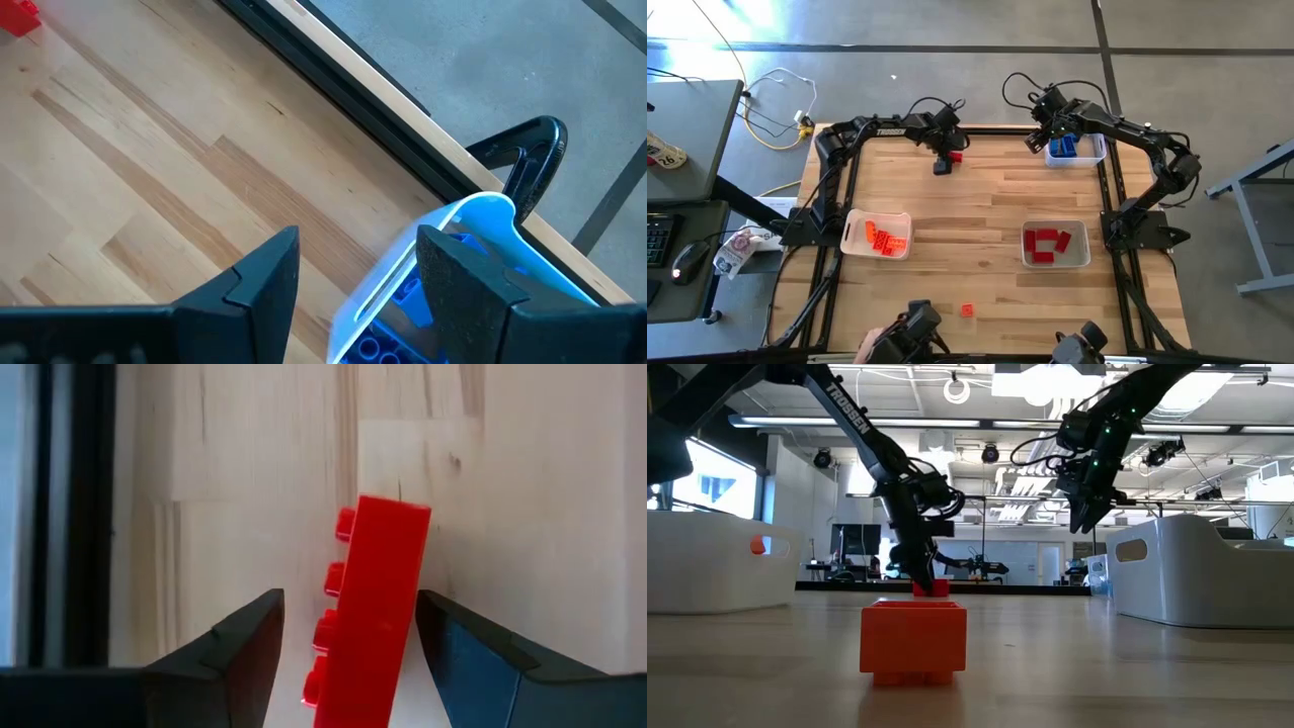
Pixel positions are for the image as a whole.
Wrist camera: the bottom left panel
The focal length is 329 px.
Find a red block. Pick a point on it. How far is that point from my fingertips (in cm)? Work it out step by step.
Where the fingertips would meet: pixel (356, 606), depth ~ 11.0 cm
Red block: pixel (376, 596), depth ~ 8.3 cm
Forward = object depth - fingertip depth = 8.3 - 11.0 = -2.7 cm
Right of the fingertips ~ 0.3 cm
Down from the fingertips ~ -0.7 cm
Total distance = sqrt(forward**2 + right**2 + down**2) = sqrt((-2.7)**2 + 0.3**2 + (-0.7)**2) = 2.8 cm
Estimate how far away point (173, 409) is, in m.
0.12
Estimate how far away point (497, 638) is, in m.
0.07
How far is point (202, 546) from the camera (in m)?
0.12
